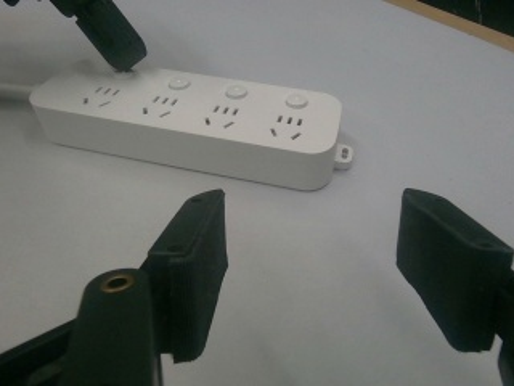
Compute the real length of the power strip. Answer in mm. A rough figure will do. Write numbers in words.
Answer: two hundred fifteen millimetres
